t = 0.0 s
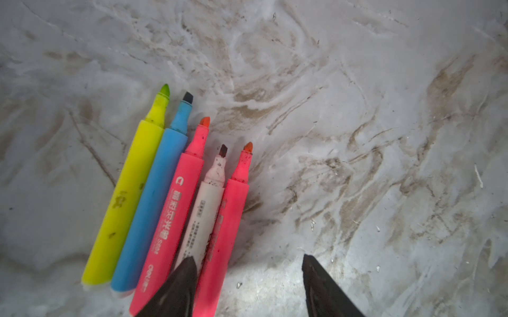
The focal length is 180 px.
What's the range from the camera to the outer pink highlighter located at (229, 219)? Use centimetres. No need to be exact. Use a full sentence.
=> Measured from the camera, the outer pink highlighter located at (229, 219) is 11 centimeters away.
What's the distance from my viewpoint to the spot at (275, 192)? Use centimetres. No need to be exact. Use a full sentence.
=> Seen from the camera, the spot at (275, 192) lies at a depth of 13 centimeters.
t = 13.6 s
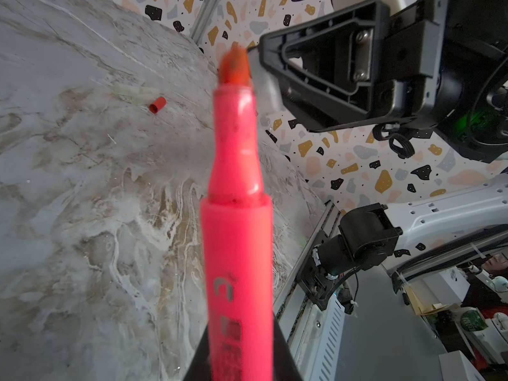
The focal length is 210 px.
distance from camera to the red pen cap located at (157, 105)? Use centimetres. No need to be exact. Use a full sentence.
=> By my estimate, the red pen cap located at (157, 105) is 38 centimeters from the camera.
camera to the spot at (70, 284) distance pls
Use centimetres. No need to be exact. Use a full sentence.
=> By my estimate, the spot at (70, 284) is 17 centimeters from the camera.
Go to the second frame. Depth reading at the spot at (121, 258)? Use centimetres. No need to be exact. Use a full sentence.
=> The picture puts the spot at (121, 258) at a depth of 21 centimeters.
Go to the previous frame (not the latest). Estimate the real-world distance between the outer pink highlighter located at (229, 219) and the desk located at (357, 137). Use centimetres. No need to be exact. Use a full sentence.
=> The estimated distance from the desk located at (357, 137) to the outer pink highlighter located at (229, 219) is 11 centimeters.
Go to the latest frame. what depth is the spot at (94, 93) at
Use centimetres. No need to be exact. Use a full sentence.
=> The range from the camera to the spot at (94, 93) is 32 centimeters.
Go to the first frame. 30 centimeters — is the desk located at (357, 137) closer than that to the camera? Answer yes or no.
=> yes
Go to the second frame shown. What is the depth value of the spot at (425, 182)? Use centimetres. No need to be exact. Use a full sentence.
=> The estimated depth of the spot at (425, 182) from the camera is 62 centimeters.
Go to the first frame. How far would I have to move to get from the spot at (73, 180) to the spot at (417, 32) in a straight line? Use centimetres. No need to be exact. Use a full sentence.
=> The actual distance between the spot at (73, 180) and the spot at (417, 32) is close to 27 centimeters.
